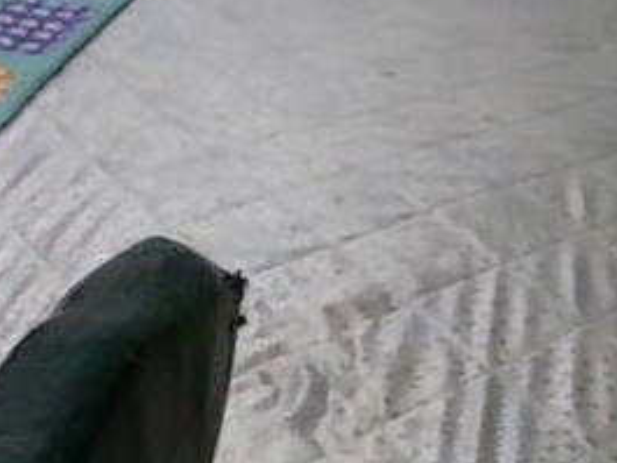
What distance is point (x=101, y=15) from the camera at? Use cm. 114.2 centimetres from the camera.
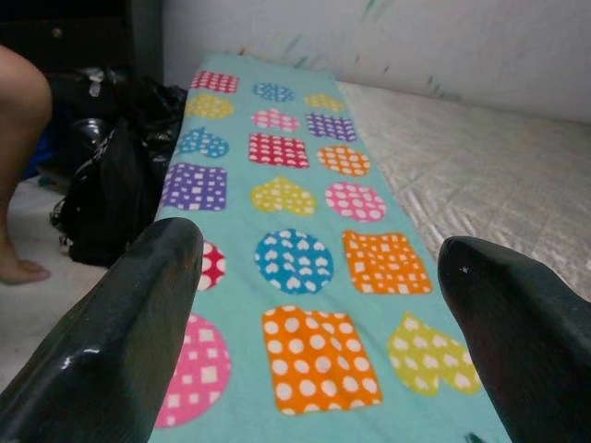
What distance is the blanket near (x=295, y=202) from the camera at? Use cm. 69.0 centimetres from the camera.
